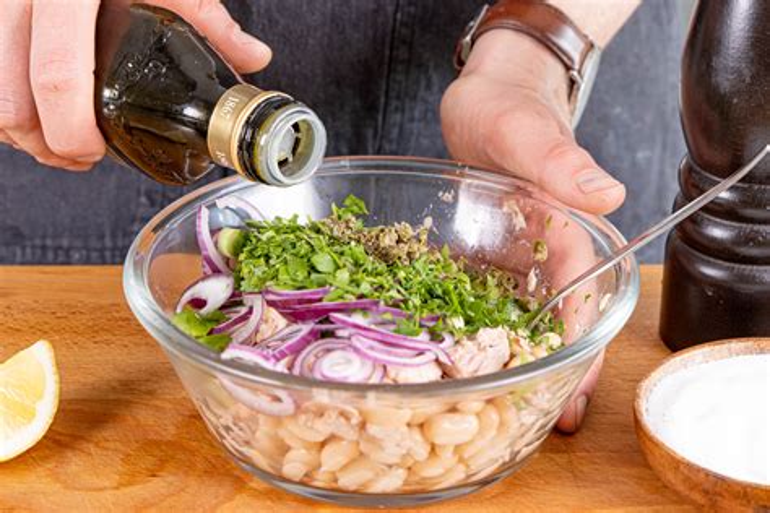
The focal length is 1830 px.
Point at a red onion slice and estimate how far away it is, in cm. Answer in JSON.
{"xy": [390, 336], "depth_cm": 81.1}
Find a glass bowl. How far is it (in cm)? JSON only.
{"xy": [392, 416], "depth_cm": 76.9}
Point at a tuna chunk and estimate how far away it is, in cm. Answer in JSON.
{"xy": [480, 353], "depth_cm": 80.7}
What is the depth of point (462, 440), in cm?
78.5
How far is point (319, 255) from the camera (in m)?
0.87
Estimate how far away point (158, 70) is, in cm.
88.0
